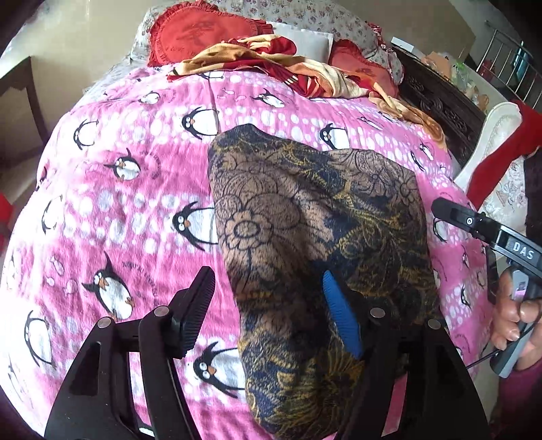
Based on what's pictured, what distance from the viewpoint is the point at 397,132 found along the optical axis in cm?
34.9

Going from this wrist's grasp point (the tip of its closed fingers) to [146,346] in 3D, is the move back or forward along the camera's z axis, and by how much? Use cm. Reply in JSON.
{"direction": "back", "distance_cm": 7.8}

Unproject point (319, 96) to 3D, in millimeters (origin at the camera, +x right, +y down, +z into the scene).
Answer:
(99, -242, 344)

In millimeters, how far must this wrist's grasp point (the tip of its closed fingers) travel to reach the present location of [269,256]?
13

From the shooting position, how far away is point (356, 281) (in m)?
0.162

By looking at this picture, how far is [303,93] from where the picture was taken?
327 millimetres

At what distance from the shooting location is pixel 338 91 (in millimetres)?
342

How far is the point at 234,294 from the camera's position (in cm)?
13.2

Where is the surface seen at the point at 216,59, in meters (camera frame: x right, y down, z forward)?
(-0.089, -0.278, 0.269)

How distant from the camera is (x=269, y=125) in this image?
0.258m

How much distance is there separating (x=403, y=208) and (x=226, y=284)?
204 mm

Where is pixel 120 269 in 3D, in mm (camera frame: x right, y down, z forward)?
(-132, 43, 149)

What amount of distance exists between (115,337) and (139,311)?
10.2 cm

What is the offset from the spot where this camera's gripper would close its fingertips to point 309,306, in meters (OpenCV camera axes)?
(0.029, 0.025, 0.005)

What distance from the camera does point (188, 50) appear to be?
45.5 cm

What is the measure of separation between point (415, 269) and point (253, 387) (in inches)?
7.19

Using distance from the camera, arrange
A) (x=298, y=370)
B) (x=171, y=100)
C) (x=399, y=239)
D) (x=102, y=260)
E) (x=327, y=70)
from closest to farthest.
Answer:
(x=298, y=370), (x=102, y=260), (x=399, y=239), (x=171, y=100), (x=327, y=70)

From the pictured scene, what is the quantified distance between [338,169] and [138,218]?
0.693 ft

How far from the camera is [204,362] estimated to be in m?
0.135

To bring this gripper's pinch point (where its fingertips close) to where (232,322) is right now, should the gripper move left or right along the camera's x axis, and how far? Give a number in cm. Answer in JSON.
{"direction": "left", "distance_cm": 3.0}

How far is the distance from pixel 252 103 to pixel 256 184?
0.174m

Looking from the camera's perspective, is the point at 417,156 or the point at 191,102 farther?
the point at 417,156

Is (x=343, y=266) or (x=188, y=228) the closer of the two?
(x=343, y=266)

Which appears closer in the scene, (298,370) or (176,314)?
(176,314)

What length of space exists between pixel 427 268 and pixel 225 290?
0.680 feet

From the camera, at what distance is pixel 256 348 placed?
0.113 metres

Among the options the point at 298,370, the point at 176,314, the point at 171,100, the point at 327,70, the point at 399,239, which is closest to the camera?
the point at 176,314
